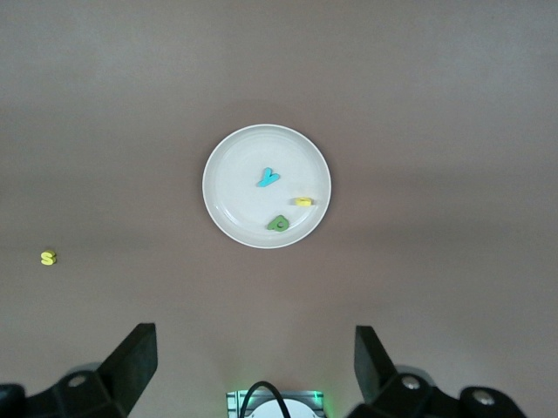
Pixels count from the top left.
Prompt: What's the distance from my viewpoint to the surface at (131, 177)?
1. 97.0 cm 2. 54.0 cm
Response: 2. 54.0 cm

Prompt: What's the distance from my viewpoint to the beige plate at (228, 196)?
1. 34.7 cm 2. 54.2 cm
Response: 2. 54.2 cm

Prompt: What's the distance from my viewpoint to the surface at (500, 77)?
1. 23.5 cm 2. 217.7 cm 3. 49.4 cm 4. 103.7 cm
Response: 3. 49.4 cm

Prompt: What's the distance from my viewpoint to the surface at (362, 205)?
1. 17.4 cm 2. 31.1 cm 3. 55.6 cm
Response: 3. 55.6 cm

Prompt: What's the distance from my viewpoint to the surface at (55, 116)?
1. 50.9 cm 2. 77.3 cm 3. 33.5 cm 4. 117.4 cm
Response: 1. 50.9 cm

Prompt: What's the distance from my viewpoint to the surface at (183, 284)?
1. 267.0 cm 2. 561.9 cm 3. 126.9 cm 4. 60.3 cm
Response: 4. 60.3 cm

